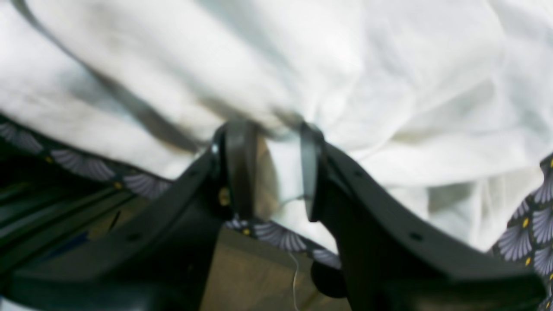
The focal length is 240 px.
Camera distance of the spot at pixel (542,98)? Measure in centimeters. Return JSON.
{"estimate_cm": 13.0}

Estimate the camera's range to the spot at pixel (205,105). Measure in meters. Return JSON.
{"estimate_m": 0.134}

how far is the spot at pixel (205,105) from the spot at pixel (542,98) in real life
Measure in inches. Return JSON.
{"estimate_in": 7.5}

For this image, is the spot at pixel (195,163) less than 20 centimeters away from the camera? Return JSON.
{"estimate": true}

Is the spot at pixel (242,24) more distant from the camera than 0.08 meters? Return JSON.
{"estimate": true}

